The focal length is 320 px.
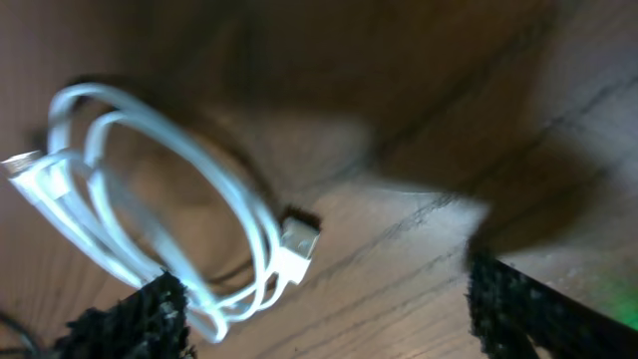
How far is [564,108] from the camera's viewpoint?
0.069 m

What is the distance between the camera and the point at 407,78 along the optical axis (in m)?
0.073

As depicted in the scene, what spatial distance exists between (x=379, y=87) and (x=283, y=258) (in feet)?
0.211

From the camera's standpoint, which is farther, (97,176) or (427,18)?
(97,176)

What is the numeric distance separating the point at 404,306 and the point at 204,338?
0.114 metres

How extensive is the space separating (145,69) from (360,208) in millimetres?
74

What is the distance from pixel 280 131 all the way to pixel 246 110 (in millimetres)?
11

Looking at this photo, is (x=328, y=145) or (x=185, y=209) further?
(x=185, y=209)

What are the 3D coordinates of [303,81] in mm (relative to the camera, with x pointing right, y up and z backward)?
(-3, 24, -80)

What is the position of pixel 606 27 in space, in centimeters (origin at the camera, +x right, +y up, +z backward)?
(5.5, 2.8, -6.0)

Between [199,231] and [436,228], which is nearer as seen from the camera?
[436,228]

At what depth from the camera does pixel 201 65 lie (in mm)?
85

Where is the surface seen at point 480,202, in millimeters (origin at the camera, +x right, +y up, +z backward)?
(44, -7, -86)

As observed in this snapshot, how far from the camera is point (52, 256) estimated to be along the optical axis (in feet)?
0.556

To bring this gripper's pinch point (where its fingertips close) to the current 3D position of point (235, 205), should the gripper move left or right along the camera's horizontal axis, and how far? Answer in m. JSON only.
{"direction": "left", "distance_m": 0.025}

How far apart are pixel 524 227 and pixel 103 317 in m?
0.104

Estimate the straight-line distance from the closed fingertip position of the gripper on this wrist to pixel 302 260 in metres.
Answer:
0.014

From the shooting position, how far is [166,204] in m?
0.121

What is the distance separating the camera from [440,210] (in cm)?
9.1

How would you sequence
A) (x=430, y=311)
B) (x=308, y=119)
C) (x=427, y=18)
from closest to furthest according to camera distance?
(x=427, y=18), (x=308, y=119), (x=430, y=311)

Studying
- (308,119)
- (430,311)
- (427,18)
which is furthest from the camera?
(430,311)

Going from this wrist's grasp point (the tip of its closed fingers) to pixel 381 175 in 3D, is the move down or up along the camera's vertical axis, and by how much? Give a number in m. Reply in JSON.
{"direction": "up", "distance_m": 0.036}

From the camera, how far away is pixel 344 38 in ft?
0.237

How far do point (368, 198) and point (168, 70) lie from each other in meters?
0.067

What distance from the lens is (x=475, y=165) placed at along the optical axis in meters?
0.080

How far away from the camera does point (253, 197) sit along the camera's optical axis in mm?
105

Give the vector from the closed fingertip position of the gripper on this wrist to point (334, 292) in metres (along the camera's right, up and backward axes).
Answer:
(0.007, -0.009, -0.029)
